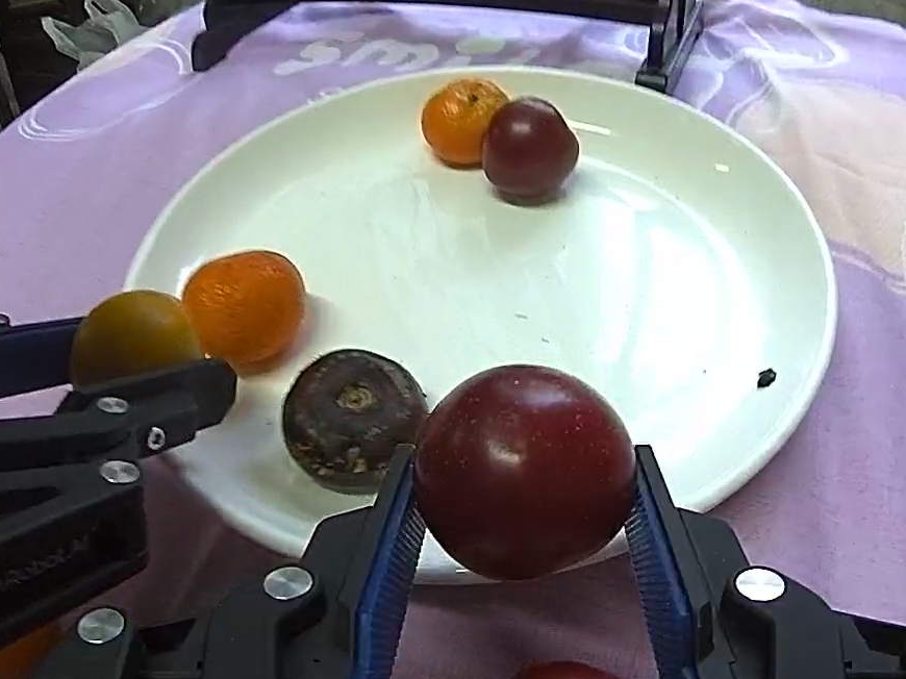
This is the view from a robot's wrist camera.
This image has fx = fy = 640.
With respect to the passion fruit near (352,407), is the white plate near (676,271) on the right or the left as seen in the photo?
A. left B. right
B. right
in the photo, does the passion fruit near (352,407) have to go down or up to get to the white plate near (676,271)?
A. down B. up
B. up
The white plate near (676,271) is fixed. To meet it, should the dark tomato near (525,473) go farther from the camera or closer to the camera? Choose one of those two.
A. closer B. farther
B. farther
